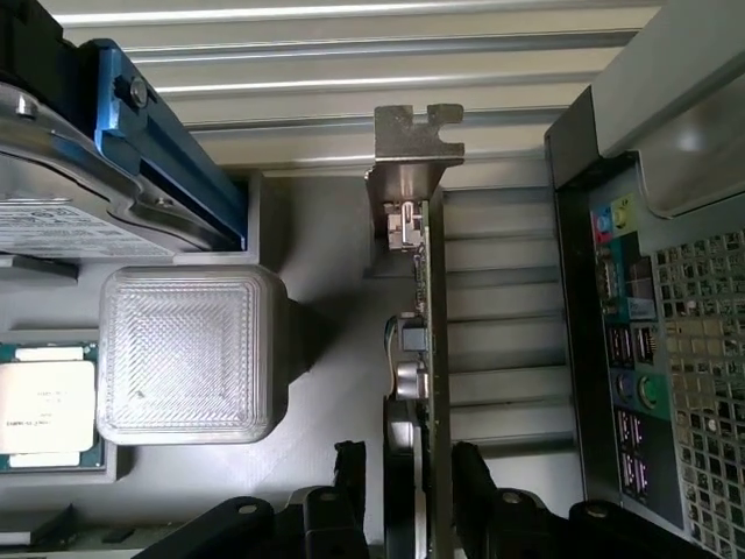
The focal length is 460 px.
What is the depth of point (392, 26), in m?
0.234
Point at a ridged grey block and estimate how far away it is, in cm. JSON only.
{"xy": [187, 355], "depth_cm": 7.0}
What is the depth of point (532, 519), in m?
0.088
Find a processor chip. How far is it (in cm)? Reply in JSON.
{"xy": [41, 402], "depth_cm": 19.1}
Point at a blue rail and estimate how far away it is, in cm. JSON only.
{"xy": [176, 153], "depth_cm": 11.7}
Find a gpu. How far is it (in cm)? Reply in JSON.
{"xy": [427, 338], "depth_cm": 13.5}
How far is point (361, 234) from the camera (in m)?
0.217
